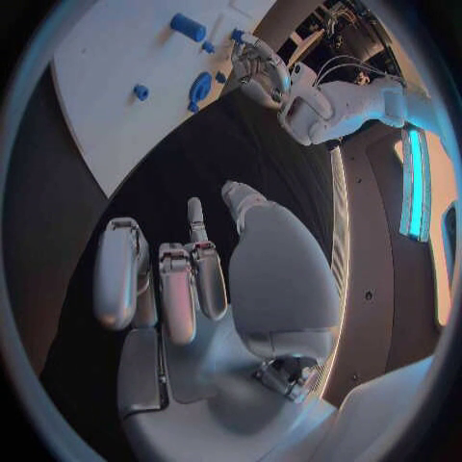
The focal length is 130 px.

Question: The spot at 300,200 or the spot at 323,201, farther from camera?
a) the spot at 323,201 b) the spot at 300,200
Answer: a)

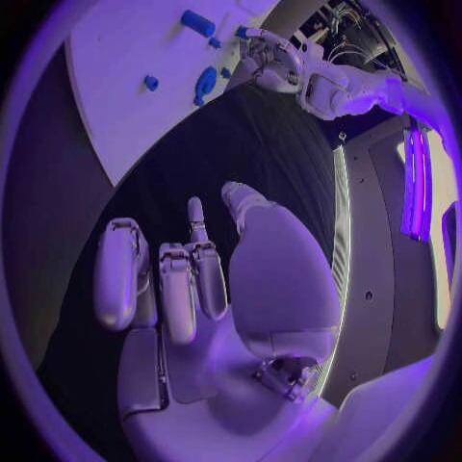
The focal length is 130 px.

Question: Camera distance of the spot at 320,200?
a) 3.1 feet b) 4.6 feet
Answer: b)

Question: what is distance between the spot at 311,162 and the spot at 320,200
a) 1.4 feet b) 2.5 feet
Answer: a)

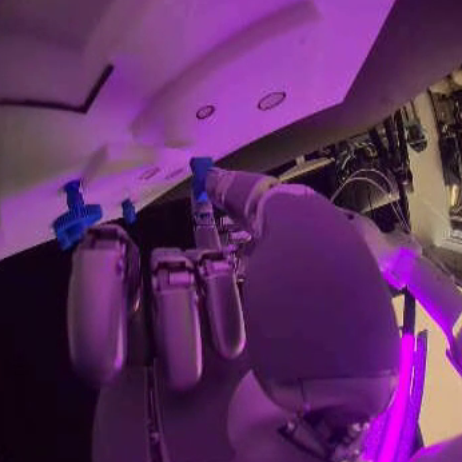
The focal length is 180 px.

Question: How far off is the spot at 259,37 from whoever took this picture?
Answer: 0.2 feet.

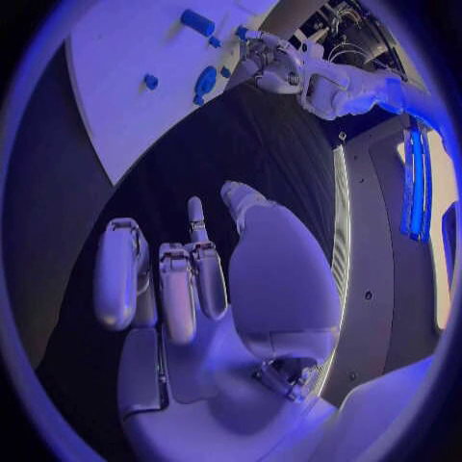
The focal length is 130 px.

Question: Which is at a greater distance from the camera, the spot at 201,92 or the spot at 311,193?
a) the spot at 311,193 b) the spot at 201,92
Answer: a)

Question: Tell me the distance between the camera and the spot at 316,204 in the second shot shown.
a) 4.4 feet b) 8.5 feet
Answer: a)

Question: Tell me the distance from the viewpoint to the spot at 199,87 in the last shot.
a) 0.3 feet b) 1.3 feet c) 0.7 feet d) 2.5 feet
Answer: c)

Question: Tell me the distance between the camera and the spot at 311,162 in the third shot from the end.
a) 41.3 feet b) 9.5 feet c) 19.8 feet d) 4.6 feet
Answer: d)

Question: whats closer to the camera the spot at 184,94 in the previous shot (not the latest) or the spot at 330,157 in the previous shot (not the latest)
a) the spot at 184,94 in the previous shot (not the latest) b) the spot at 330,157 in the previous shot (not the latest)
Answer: a)

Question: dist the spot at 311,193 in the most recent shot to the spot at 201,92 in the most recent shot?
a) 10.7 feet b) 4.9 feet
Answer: b)

